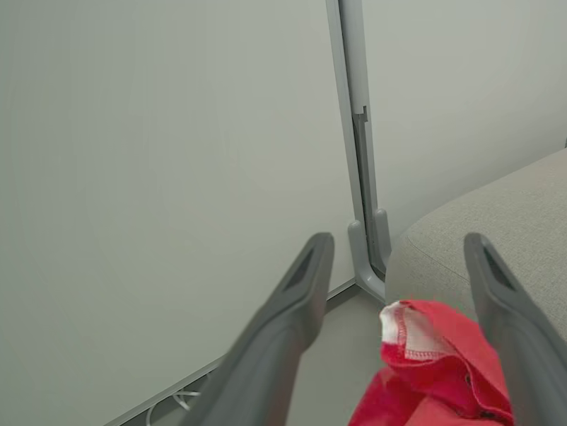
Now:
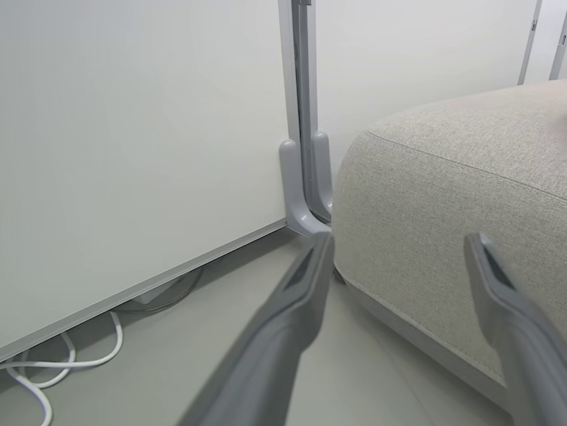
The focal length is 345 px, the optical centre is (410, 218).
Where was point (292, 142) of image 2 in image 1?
[357, 222]
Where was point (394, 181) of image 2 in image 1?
[422, 284]
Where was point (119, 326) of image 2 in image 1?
hidden
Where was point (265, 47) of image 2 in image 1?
[335, 161]
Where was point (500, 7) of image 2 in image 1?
[545, 65]
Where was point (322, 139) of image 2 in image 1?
[381, 214]
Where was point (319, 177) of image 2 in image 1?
[380, 244]
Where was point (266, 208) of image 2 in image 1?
[341, 270]
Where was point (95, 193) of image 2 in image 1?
[226, 280]
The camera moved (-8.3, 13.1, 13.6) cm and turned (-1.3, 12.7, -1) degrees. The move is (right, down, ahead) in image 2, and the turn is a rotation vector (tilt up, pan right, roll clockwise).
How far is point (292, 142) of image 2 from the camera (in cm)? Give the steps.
Match in image 1: (357, 222)
Lens distortion: small
Without the rotation = (357, 222) rotated by (1.3, -12.7, 1) degrees = (275, 212)
Disparity in y = 212 - 142 = 70 px
Pixels from centre = 212 - 218 = -6 px
Depth = (focal length * move down - pixels from centre * move ahead) / disparity = (345 * 13.1 - (-6) * 13.6) / 70 = (4519.5 - (-81.6)) / 70 = 4601.1 / 70 = 65.7 cm
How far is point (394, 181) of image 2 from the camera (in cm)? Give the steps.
Match in image 1: (422, 284)
Lens distortion: small
Without the rotation = (422, 284) rotated by (1.3, -12.7, 1) degrees = (344, 276)
Disparity in y = 276 - 181 = 95 px
Pixels from centre = 276 - 218 = 58 px
Depth = (focal length * move down - pixels from centre * move ahead) / disparity = (345 * 13.1 - 58 * 13.6) / 95 = (4519.5 - 788.8) / 95 = 3730.7 / 95 = 39.3 cm
